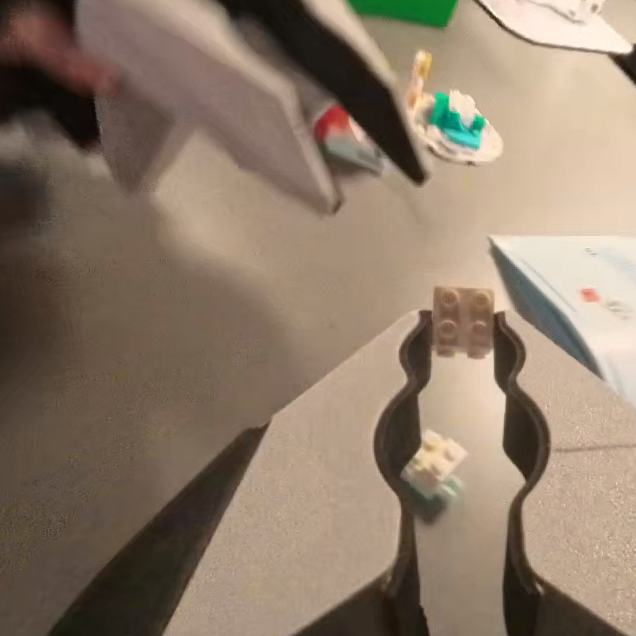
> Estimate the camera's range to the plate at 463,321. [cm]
14.5 cm
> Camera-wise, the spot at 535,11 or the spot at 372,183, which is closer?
The spot at 372,183
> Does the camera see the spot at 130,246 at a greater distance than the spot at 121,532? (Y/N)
Y
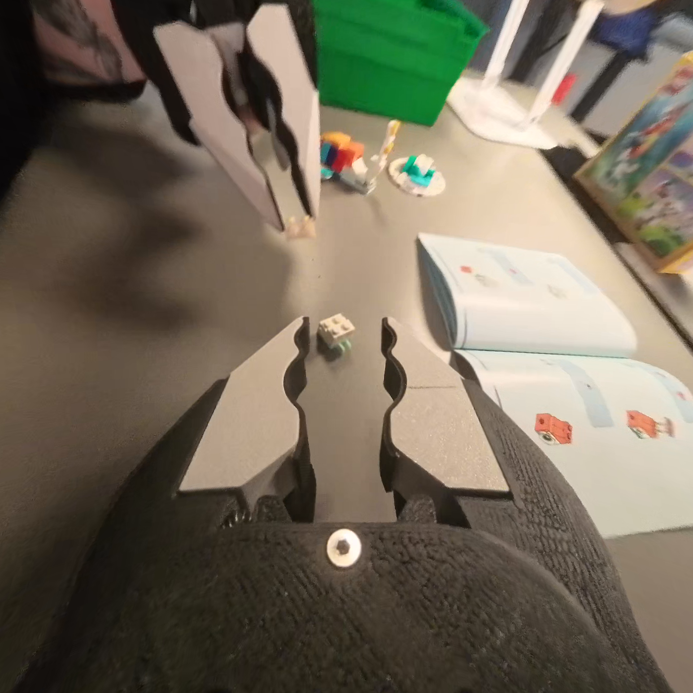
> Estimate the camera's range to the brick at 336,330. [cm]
17.6 cm
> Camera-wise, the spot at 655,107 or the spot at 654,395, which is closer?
The spot at 654,395
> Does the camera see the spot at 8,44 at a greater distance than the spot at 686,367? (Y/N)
N
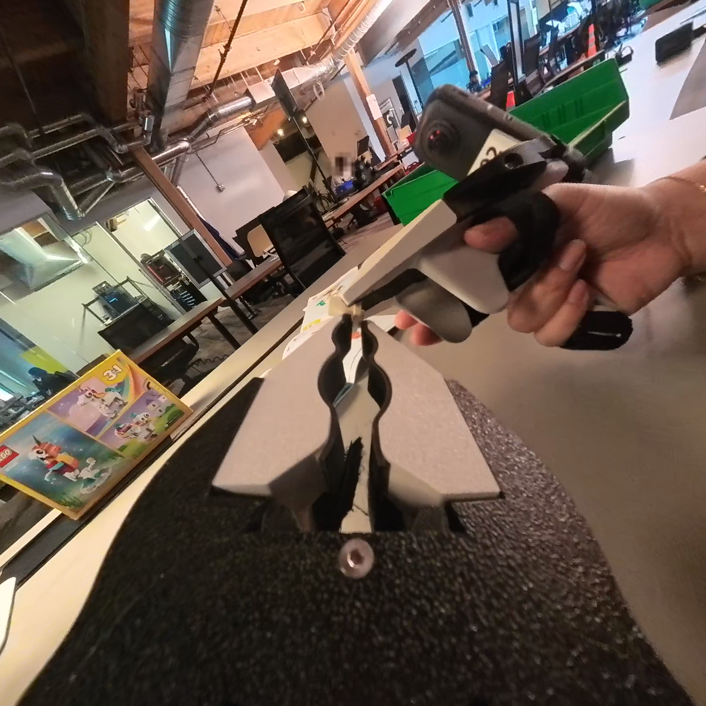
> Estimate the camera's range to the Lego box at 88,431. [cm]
40.8 cm
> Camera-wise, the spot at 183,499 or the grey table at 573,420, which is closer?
The spot at 183,499
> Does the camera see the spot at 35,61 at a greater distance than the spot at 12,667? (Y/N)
Y
